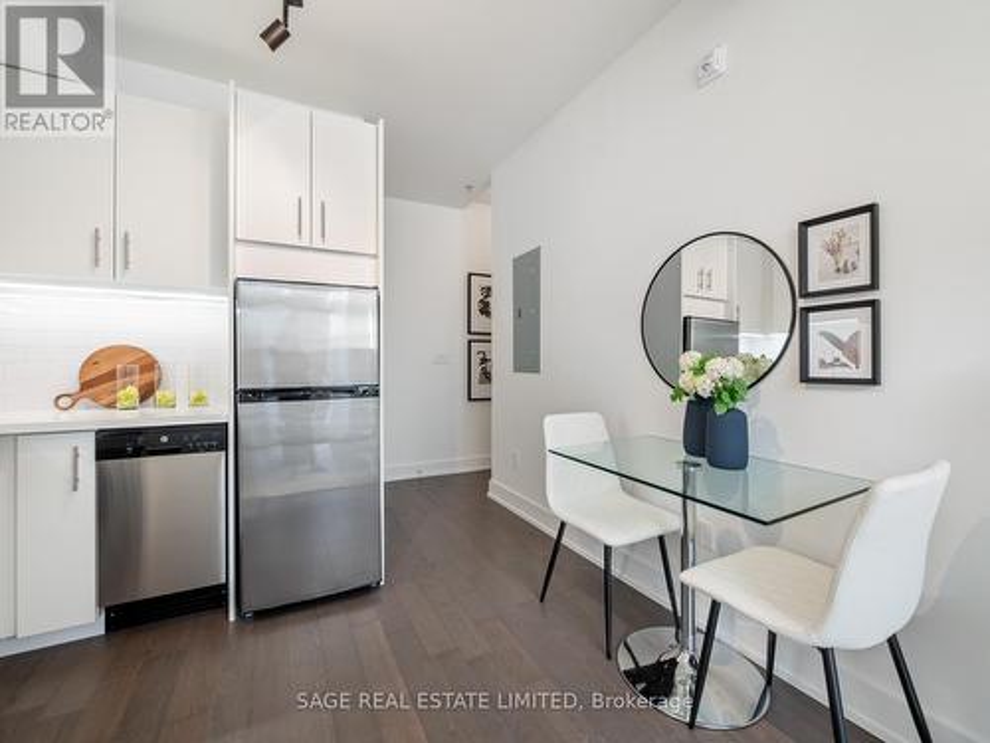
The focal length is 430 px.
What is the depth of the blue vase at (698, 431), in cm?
170.5
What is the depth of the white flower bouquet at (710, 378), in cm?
154.0
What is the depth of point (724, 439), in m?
1.568
